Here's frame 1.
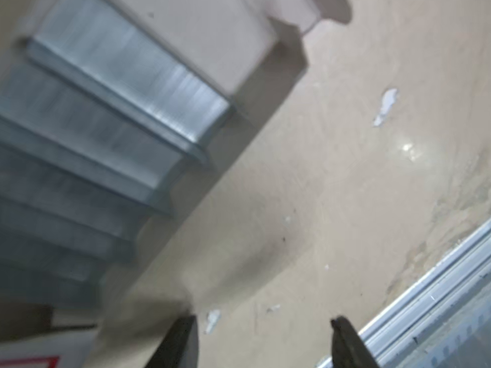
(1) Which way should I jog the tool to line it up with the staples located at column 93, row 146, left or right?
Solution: left
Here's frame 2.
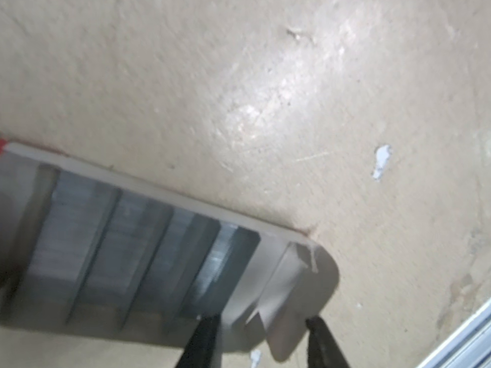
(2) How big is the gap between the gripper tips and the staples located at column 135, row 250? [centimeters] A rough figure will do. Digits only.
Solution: 4
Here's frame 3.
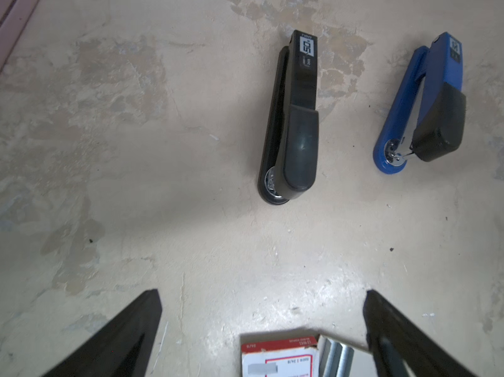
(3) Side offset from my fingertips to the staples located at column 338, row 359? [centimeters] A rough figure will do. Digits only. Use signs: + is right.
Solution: 8
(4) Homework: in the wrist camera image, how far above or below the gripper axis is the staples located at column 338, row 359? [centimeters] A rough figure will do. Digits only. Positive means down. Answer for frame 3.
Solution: 14
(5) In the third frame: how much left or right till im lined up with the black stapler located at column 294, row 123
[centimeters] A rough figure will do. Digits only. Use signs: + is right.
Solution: 3
